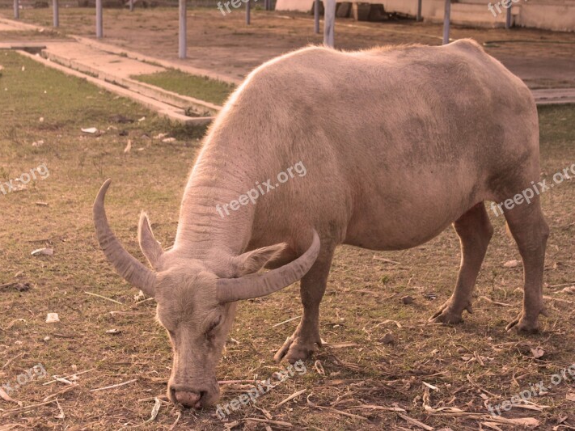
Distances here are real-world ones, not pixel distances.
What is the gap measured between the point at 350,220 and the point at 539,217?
4.84ft

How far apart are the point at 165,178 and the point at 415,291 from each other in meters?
3.78

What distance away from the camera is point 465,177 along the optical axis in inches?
216

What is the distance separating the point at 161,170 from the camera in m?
9.42

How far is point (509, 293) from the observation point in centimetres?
635

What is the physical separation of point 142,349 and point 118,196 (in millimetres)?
3402

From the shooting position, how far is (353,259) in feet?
23.1

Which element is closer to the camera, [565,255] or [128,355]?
[128,355]

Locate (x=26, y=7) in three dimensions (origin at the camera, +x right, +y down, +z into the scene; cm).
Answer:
(-1256, -1000, 3811)

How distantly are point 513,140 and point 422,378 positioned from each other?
5.95ft

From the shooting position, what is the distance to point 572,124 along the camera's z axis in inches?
461

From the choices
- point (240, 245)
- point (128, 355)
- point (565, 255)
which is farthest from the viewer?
point (565, 255)

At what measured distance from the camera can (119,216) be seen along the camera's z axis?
25.5 feet

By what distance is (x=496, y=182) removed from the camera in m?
5.67

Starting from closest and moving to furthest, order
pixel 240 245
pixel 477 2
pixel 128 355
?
pixel 240 245 < pixel 128 355 < pixel 477 2

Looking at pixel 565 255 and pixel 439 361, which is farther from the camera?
pixel 565 255

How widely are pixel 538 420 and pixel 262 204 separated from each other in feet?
6.63

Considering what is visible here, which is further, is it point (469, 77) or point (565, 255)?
point (565, 255)

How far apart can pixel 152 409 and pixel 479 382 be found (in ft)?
6.65

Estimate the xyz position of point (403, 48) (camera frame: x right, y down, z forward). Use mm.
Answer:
(855, -1228, 5840)

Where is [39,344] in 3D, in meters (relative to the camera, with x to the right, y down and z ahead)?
(-1.66, 0.87, 5.31)

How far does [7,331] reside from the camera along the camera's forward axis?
215 inches

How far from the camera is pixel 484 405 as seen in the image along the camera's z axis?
4733 mm
